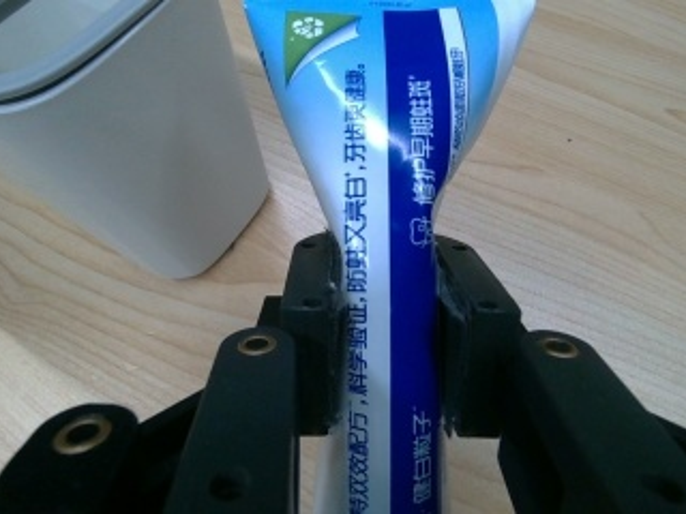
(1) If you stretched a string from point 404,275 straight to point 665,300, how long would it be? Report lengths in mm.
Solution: approx. 159 mm
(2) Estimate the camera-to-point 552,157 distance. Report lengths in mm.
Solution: approx. 216 mm
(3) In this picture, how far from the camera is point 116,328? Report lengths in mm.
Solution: approx. 193 mm
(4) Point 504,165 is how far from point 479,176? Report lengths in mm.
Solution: approx. 13 mm
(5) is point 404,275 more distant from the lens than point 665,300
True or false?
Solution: false
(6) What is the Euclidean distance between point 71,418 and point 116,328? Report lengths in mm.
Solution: approx. 146 mm
